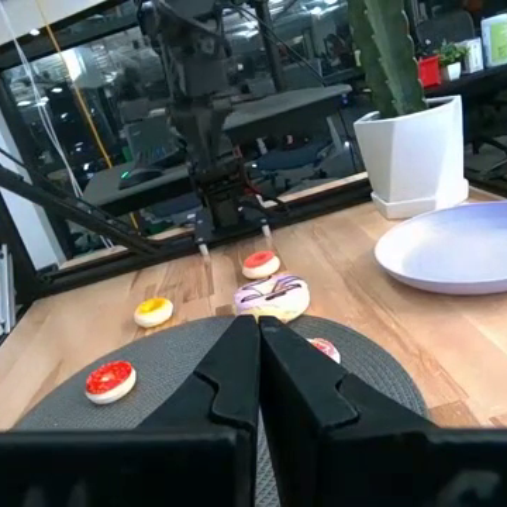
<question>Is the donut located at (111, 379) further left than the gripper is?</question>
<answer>Yep</answer>
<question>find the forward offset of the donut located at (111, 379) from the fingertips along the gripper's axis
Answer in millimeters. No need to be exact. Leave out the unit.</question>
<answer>267</answer>
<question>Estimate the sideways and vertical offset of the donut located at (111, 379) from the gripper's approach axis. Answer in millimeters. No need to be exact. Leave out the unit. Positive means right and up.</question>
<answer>-111, -205</answer>
